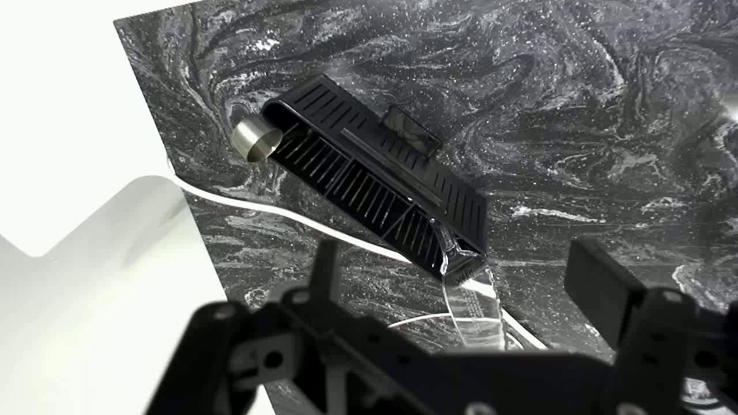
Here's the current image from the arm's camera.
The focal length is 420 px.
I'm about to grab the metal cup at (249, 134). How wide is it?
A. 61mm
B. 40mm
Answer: B
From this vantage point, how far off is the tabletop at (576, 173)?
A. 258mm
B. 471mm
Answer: B
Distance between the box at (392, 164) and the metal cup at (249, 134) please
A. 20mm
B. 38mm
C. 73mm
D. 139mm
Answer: D
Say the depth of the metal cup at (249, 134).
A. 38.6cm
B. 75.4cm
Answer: A
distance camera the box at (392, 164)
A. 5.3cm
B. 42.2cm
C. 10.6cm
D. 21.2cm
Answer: B
